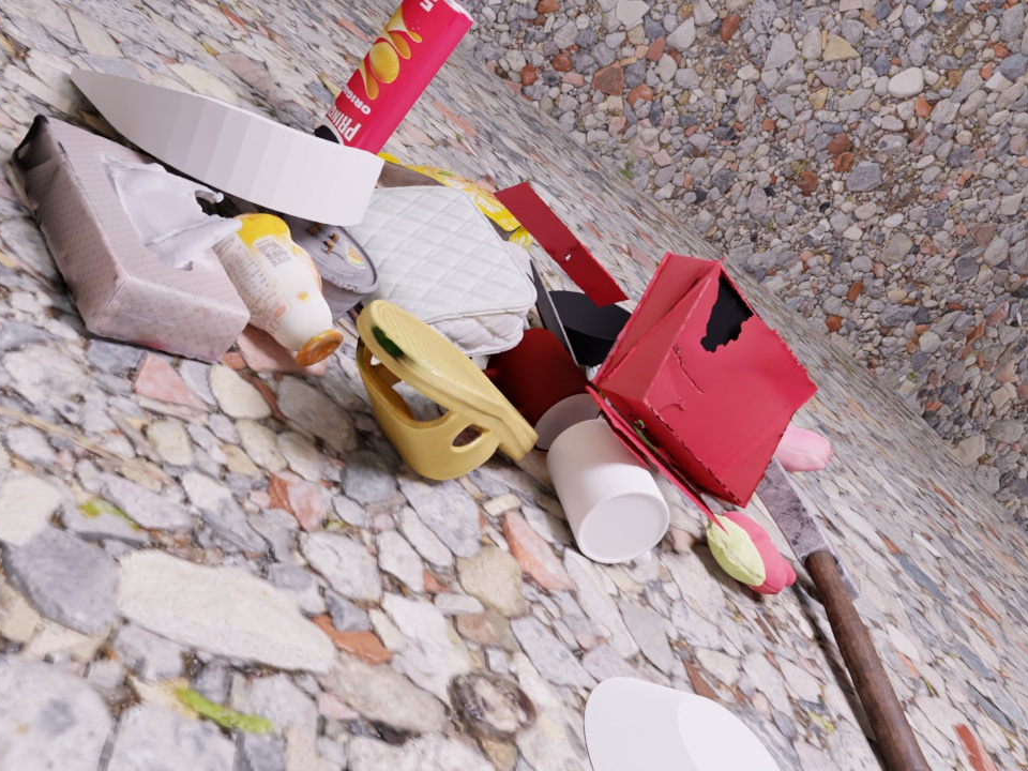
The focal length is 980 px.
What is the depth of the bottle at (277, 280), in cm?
67.4
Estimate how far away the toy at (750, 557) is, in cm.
93.9
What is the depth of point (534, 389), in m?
0.815
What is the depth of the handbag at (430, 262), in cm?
85.5
